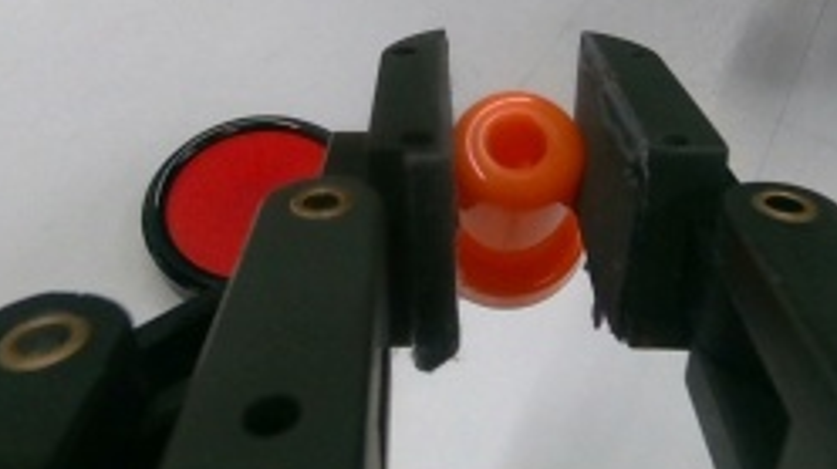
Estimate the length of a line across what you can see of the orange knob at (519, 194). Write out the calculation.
Real span ~ 3.2 cm
Edges: (519, 92), (519, 305)
Apparent span = 305 - 92 = 213 px
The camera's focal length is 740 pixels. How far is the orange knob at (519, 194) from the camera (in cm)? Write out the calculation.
Depth = focal length * real span / apparent span = 740 * 3.2 / 213 = 11.1 cm
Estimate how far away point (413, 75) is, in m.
0.095
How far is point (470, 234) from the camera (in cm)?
10.6
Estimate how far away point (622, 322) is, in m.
0.088
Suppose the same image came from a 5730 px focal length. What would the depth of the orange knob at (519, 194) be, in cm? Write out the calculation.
Depth = focal length * real span / apparent span = 5730 * 3.2 / 213 = 86.1 cm
